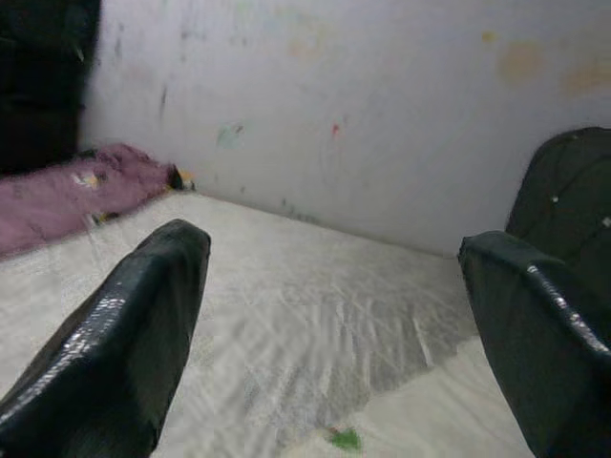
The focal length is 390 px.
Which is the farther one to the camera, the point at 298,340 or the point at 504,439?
the point at 298,340

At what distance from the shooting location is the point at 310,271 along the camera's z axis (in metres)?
1.142

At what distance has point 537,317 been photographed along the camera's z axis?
7.0cm

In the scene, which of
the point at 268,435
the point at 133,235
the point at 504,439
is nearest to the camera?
the point at 504,439

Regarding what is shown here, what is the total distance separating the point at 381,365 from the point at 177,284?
0.791 meters

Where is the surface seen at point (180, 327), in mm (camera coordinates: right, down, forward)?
(-27, 22, 82)

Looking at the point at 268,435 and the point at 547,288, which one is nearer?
the point at 547,288

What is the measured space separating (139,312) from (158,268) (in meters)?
0.010

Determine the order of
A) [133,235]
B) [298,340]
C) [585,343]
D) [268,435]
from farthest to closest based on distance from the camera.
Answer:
[133,235]
[298,340]
[268,435]
[585,343]

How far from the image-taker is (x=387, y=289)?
1.133 meters

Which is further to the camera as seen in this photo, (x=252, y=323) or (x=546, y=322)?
(x=252, y=323)

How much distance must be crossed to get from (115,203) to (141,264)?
1.335 meters

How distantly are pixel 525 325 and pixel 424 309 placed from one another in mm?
1044

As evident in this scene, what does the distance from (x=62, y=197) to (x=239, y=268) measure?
0.635 m

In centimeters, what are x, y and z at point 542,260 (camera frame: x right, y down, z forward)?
(4.6, 0.7, 7.5)

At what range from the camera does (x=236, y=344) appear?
2.501ft

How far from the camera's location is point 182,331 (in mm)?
84

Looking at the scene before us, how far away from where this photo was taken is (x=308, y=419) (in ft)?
2.055

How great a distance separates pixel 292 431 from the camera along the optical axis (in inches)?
23.46

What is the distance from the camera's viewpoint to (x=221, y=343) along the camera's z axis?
29.91 inches

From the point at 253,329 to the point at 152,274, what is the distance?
0.787m

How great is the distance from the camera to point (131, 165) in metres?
1.566

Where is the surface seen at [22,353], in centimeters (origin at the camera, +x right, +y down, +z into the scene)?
(-46.5, 21.4, 63.5)
